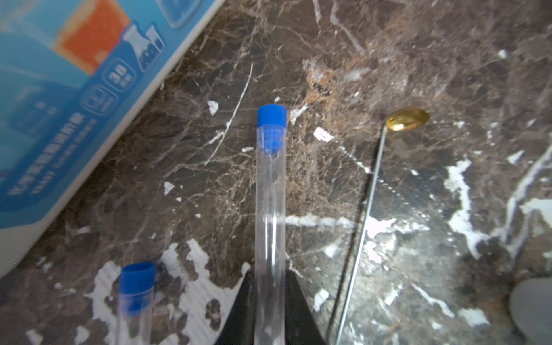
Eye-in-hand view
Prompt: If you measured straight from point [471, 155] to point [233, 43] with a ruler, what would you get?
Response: 0.157 m

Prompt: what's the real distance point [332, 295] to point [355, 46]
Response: 0.139 m

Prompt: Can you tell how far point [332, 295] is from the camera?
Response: 0.105 m

